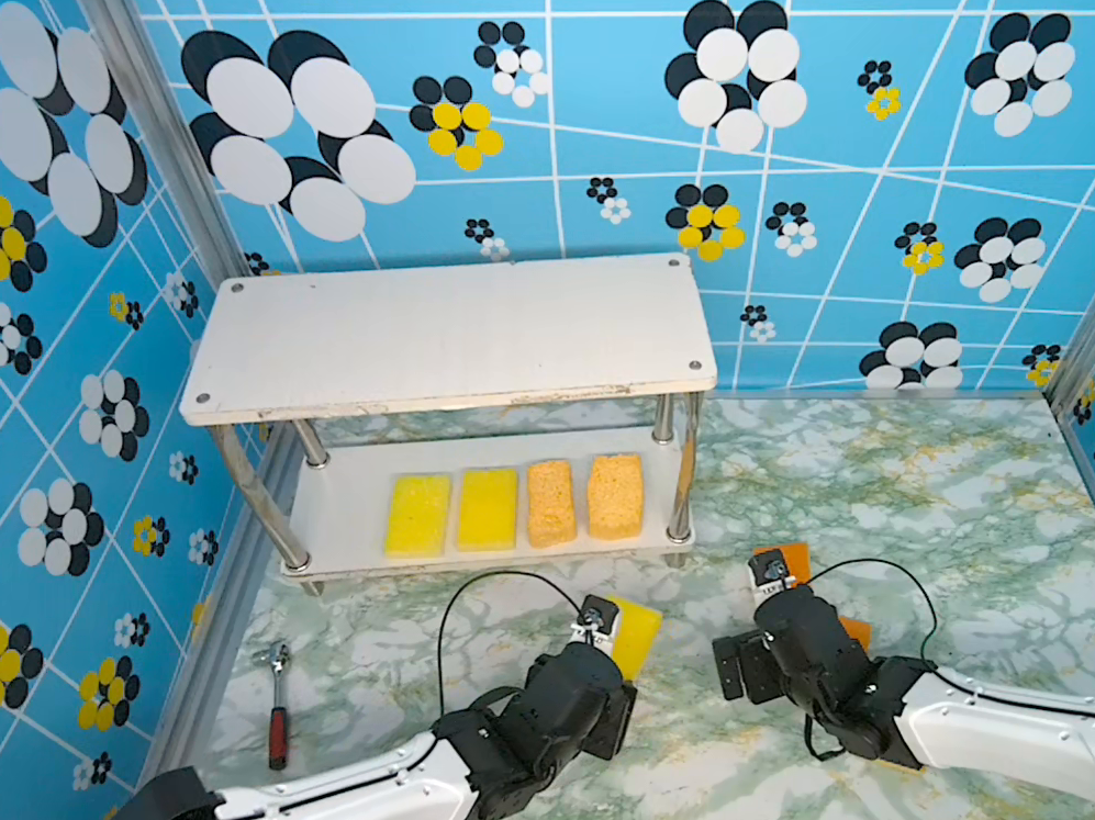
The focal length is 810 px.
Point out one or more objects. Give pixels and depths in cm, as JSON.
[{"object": "yellow sponge", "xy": [487, 496], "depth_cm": 101.7}]
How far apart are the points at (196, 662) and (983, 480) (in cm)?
107.0
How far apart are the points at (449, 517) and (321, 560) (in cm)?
15.9
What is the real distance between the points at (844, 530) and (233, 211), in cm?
89.2
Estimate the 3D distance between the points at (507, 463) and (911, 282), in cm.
60.8
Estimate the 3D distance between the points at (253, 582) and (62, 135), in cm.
54.2
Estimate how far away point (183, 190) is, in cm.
97.2
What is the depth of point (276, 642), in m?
0.959
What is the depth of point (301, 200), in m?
1.013
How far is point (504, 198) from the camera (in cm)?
102.3
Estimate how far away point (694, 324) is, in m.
0.818
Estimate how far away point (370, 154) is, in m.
0.973
